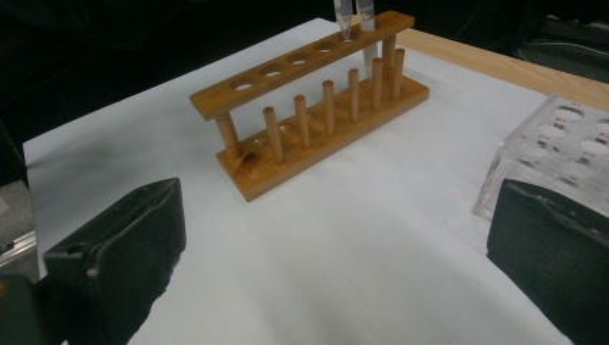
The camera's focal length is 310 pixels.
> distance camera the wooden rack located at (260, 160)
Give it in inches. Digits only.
12.0
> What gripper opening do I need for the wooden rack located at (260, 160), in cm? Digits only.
10.4
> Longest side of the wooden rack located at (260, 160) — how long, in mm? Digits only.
194
